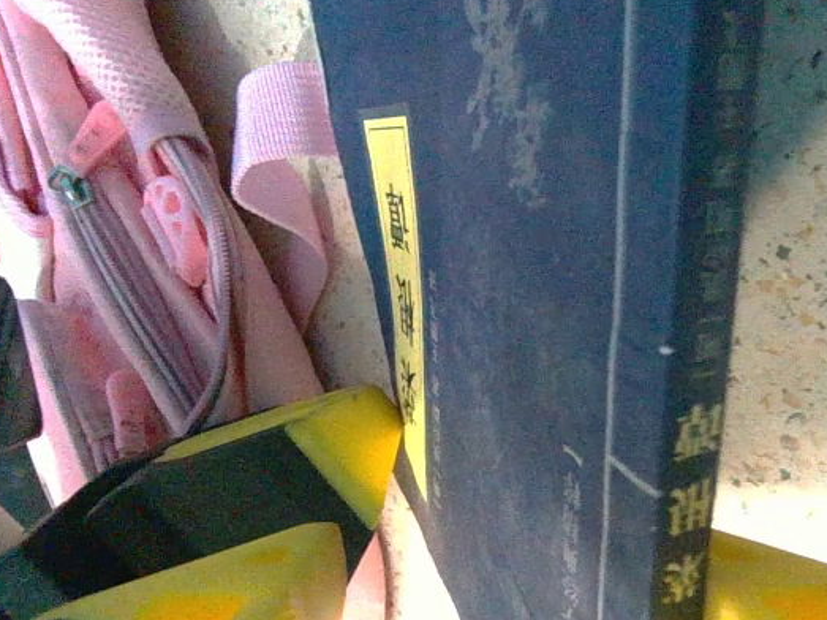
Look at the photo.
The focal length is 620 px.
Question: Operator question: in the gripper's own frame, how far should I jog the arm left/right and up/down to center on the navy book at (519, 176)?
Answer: right by 0.2 centimeters; up by 5.5 centimeters

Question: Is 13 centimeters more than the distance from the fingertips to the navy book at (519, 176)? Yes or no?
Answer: yes

